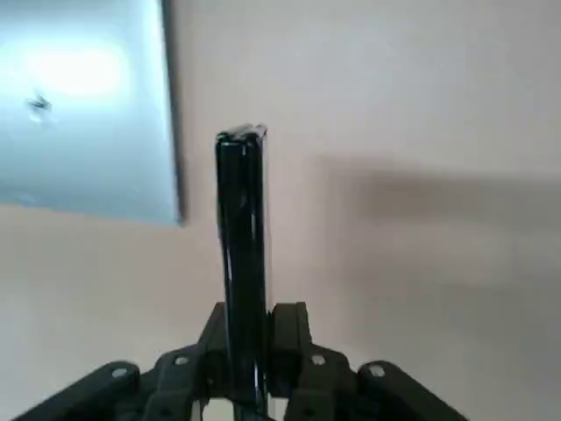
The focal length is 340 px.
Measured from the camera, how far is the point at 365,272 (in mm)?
264

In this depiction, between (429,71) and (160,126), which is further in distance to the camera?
(160,126)

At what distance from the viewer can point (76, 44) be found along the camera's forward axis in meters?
0.29

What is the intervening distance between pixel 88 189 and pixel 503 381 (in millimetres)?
394

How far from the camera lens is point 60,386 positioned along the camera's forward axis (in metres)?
0.45

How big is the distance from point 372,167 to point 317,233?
67 mm

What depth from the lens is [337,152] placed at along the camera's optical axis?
24.7 cm

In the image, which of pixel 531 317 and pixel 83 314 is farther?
pixel 83 314

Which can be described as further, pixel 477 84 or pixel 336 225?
pixel 336 225

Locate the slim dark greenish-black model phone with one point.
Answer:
(243,263)

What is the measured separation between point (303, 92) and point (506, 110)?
0.13 metres

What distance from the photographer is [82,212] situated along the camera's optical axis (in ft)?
1.14

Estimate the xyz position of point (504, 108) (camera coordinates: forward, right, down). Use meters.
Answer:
(0.206, 0.136, -0.065)

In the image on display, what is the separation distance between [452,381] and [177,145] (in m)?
0.29

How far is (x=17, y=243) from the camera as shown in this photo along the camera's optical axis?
403 millimetres

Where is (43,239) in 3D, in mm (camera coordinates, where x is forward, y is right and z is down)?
(385, -275, 29)

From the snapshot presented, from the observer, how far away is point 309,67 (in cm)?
23.8

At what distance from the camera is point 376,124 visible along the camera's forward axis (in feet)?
0.77
